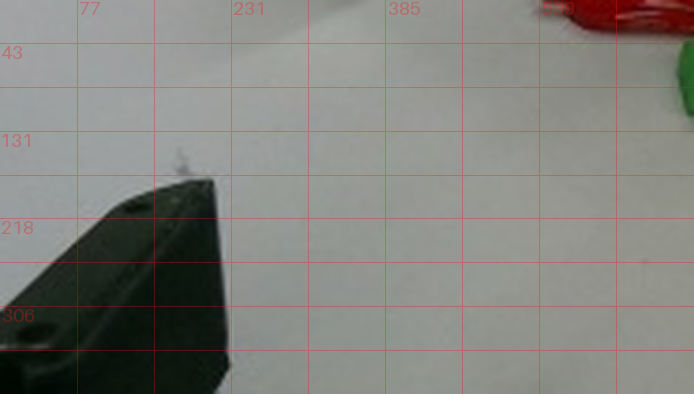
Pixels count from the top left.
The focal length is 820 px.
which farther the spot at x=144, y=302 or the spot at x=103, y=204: the spot at x=103, y=204
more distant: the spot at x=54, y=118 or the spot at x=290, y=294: the spot at x=54, y=118
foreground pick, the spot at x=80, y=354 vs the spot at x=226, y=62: the spot at x=80, y=354
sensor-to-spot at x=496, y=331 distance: 19 cm
